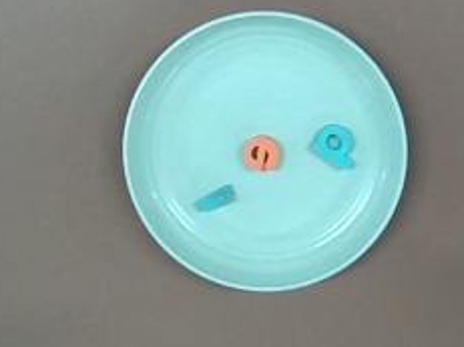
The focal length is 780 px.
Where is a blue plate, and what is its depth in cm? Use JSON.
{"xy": [248, 77], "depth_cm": 55.7}
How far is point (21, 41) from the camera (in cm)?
56.4
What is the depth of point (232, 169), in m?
0.56
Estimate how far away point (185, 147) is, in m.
0.56
